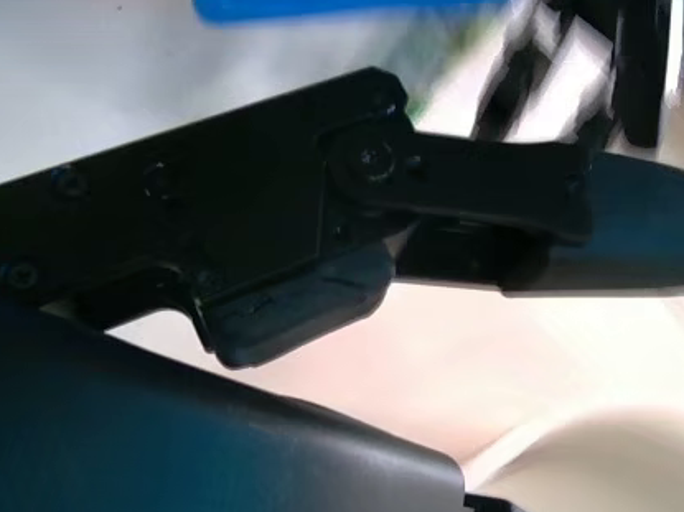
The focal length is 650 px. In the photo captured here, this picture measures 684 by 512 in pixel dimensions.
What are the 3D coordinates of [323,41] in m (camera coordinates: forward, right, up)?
(0.333, -0.008, 0.107)

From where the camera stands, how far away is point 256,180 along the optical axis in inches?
3.30

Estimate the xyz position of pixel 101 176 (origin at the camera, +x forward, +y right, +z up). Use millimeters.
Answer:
(80, -28, 9)

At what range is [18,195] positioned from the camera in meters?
0.077

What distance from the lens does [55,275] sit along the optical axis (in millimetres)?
76

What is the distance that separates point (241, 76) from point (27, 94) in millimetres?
95

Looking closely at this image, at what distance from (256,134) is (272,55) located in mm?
245

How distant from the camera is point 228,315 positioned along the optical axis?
0.257 ft

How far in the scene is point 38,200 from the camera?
77mm

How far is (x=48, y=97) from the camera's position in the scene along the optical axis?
0.260 m

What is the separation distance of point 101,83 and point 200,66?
0.145ft

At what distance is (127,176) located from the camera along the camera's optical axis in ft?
0.263

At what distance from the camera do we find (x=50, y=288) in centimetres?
7.5

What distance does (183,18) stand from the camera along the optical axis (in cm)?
27.0

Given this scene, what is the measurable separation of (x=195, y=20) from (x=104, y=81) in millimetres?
43

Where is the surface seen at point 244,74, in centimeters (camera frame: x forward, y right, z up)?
(31.6, -4.4, 8.4)
